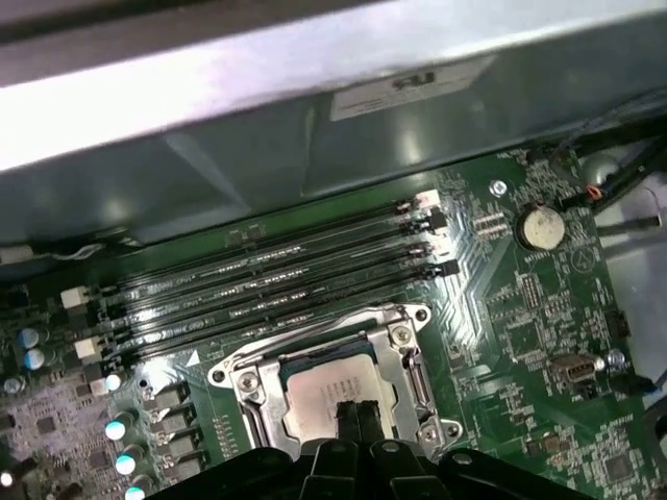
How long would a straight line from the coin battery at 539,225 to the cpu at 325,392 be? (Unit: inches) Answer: 5 inches
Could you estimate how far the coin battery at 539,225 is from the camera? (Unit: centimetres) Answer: 19 centimetres
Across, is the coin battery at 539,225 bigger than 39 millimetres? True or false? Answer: false
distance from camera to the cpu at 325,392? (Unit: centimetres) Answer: 18 centimetres
